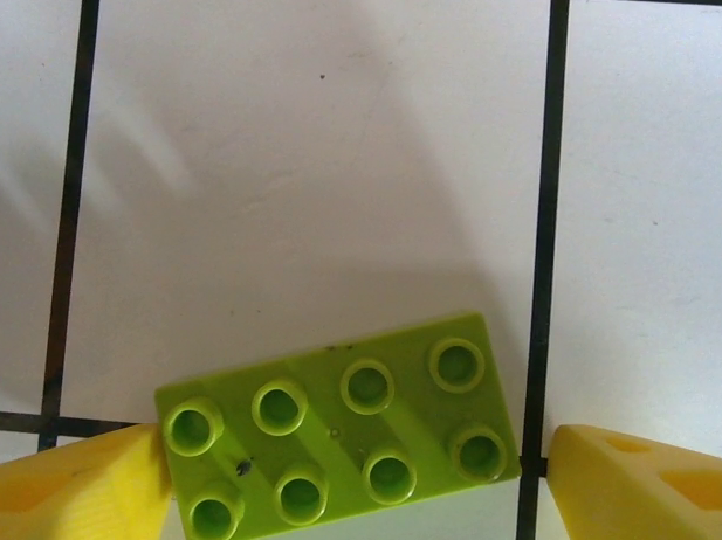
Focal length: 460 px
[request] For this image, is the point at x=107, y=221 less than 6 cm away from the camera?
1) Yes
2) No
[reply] 2) No
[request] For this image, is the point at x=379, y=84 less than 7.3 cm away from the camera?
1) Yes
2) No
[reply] 2) No
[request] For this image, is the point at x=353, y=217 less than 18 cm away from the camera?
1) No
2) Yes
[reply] 2) Yes
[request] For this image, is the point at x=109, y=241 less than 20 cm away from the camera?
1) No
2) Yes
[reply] 2) Yes
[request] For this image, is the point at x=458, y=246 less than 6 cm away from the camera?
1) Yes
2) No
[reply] 2) No
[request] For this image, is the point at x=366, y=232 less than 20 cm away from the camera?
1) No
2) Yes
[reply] 2) Yes
